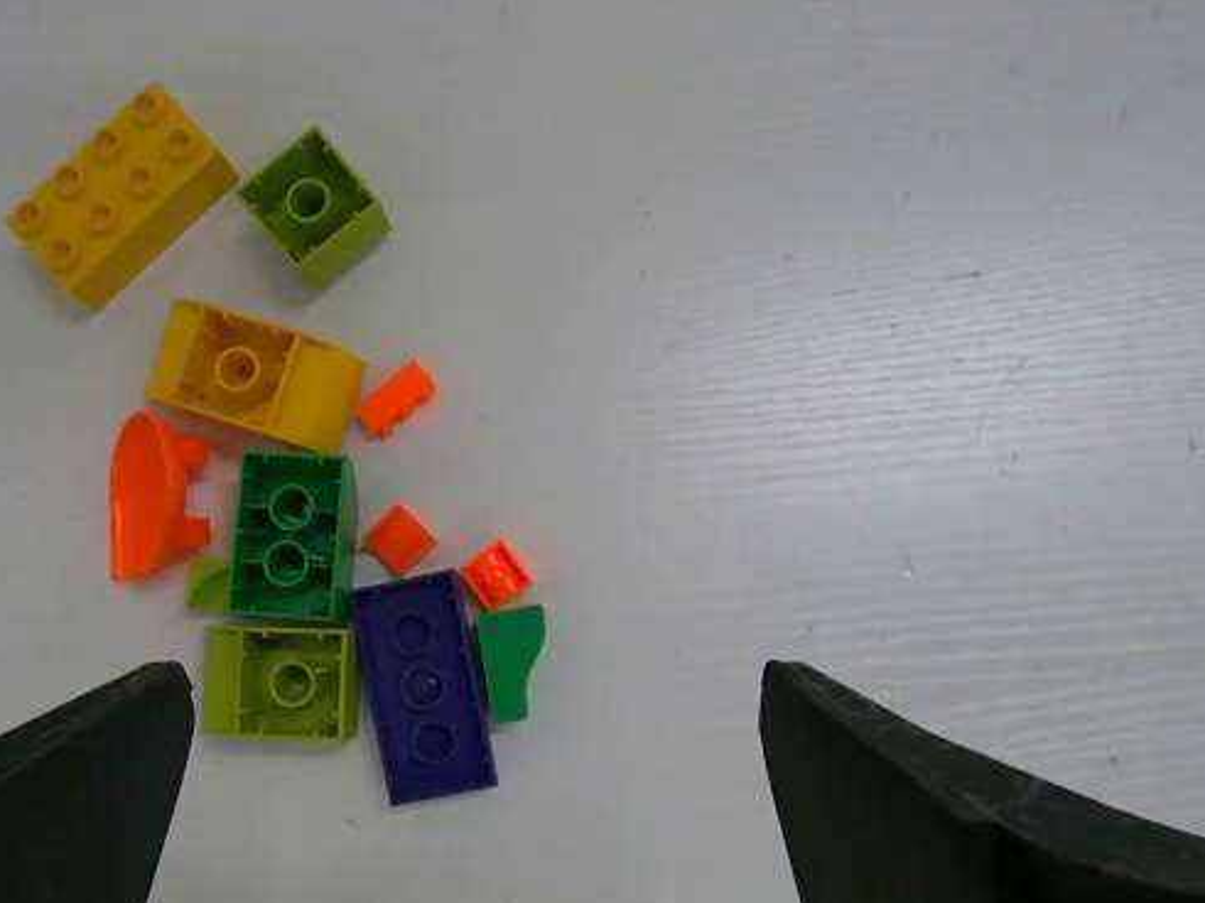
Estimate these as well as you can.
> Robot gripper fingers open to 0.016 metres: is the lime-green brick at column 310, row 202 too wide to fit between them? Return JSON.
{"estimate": true}
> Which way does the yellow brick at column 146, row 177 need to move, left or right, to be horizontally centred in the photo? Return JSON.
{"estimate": "right"}
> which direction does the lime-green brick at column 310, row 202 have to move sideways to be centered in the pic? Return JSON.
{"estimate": "right"}
